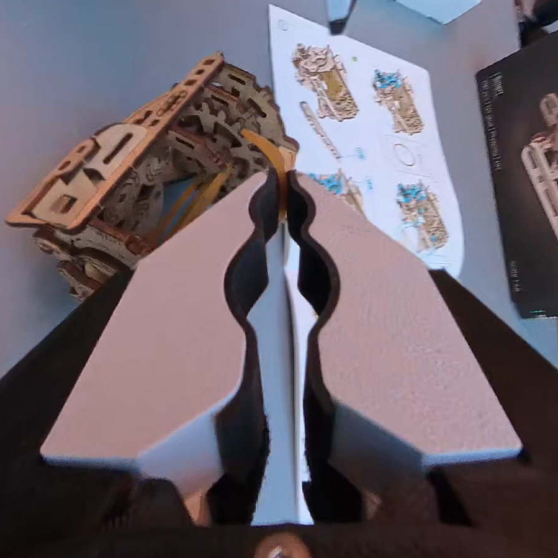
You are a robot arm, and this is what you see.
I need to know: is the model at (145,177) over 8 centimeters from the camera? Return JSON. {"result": true}
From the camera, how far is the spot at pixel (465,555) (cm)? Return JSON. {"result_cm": 5.5}
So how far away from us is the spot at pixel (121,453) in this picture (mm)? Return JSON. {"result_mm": 68}
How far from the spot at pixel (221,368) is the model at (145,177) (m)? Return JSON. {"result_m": 0.097}
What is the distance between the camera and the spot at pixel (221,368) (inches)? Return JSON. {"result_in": 3.1}
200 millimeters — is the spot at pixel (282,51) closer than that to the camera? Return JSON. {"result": false}
